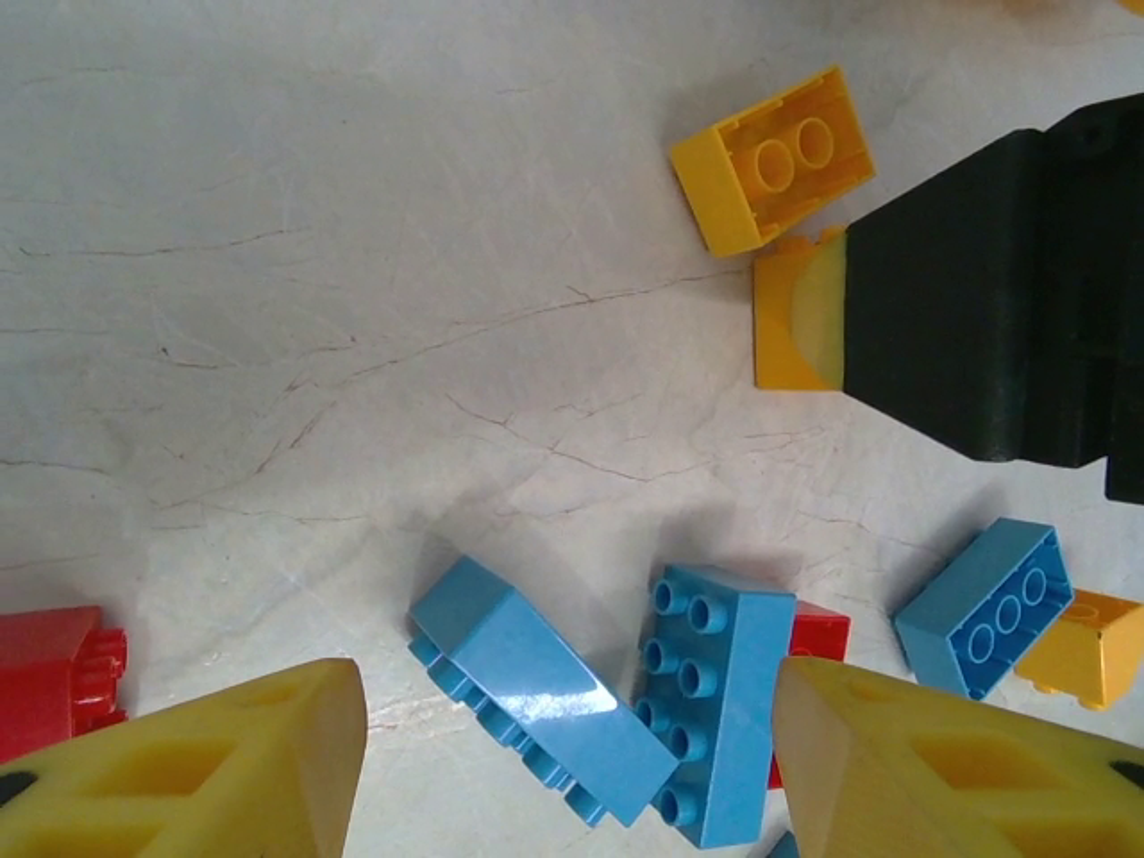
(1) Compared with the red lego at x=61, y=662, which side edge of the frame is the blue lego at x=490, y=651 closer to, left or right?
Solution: Right.
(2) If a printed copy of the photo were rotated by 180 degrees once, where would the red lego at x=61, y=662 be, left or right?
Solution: Right.
